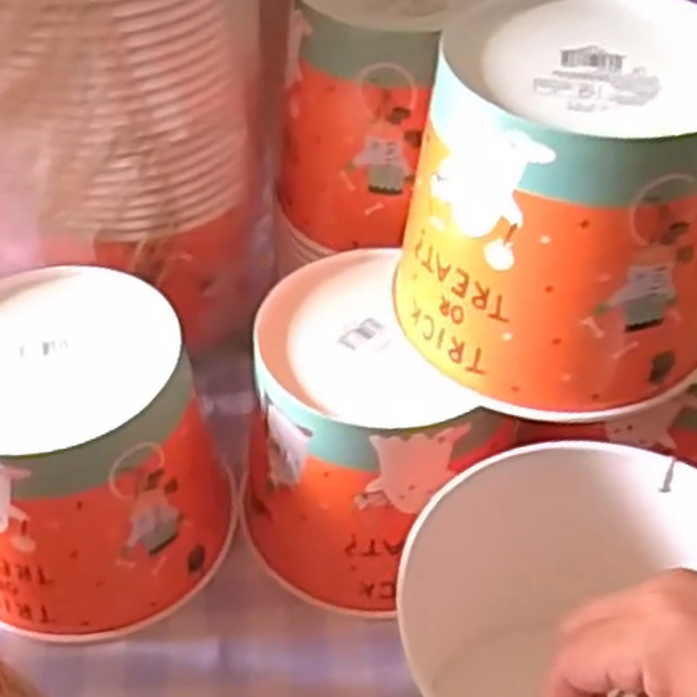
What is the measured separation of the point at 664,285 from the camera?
40.5 cm

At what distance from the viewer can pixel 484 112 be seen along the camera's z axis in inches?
15.07

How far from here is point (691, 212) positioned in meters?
0.39

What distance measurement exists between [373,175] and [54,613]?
290 millimetres

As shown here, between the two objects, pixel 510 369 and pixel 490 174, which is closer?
pixel 490 174

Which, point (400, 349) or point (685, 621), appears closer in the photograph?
point (685, 621)

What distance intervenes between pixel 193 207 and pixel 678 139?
0.27 metres

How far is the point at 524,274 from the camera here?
0.40m

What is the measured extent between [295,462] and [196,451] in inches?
2.34

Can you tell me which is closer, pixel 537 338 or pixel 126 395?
pixel 537 338

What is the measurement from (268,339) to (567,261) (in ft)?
0.53

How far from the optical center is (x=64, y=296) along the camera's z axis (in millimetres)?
507

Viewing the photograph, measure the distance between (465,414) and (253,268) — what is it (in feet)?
0.79

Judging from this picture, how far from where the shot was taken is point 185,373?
48.4cm

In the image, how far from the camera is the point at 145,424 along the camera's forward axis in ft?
1.51

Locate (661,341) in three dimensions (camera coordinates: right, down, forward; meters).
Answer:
(0.137, -0.003, 0.429)

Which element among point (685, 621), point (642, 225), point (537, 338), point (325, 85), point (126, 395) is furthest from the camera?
point (325, 85)

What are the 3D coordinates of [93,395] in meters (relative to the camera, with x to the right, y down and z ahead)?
(-0.122, 0.023, 0.464)

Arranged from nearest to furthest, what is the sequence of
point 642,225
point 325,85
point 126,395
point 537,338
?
point 642,225 < point 537,338 < point 126,395 < point 325,85

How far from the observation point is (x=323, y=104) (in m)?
0.53

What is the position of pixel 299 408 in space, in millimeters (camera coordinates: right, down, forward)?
(-23, 28, 457)

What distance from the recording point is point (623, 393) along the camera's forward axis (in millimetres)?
440

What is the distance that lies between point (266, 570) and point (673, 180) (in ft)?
0.98
